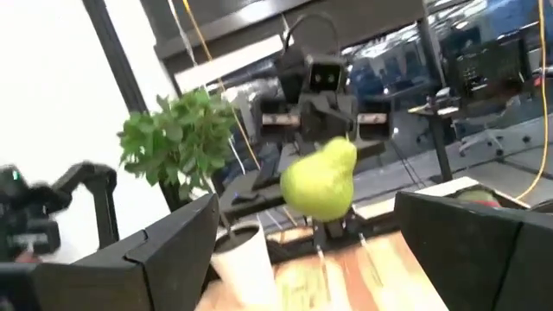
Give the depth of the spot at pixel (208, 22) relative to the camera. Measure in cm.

341.1

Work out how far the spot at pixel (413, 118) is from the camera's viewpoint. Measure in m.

3.613

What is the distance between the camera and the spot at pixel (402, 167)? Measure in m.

3.665

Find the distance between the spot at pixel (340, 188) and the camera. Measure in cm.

28.4

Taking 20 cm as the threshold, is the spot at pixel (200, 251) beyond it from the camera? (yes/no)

No

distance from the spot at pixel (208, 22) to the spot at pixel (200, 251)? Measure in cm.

382.1

